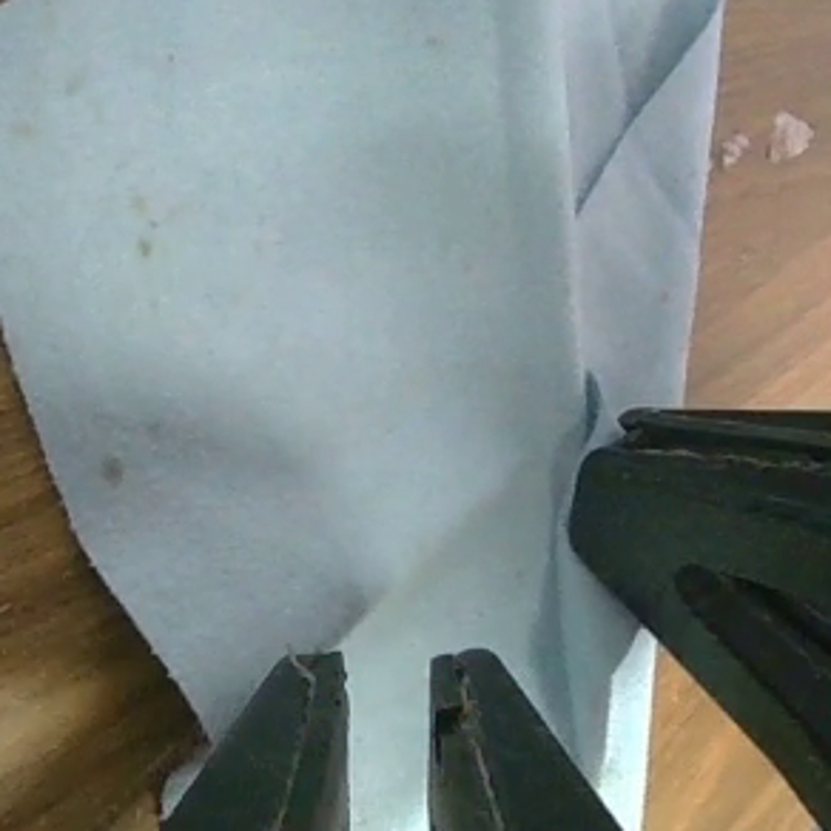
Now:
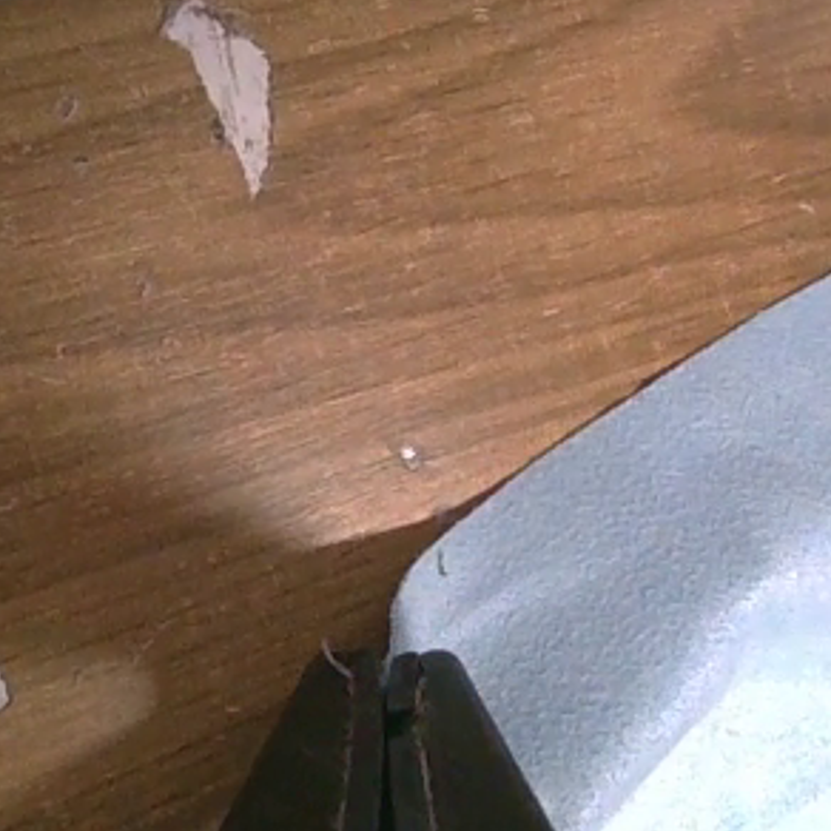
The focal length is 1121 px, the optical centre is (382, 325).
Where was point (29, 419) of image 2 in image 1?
out of view
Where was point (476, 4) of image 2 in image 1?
out of view
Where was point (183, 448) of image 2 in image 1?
out of view
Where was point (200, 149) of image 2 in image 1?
out of view
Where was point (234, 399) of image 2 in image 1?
out of view
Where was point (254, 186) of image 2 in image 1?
out of view
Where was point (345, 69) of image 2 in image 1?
out of view
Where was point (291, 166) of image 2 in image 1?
out of view
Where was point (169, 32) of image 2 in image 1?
out of view
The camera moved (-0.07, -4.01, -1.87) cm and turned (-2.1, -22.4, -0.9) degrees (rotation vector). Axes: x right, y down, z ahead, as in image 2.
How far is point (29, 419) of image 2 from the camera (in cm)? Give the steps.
Same point in image 1: out of view, so can't triangulate
Depth by eye ≈ 8.7 cm
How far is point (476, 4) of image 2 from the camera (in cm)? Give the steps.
Same point in image 1: out of view, so can't triangulate
Depth by eye ≈ 10.0 cm
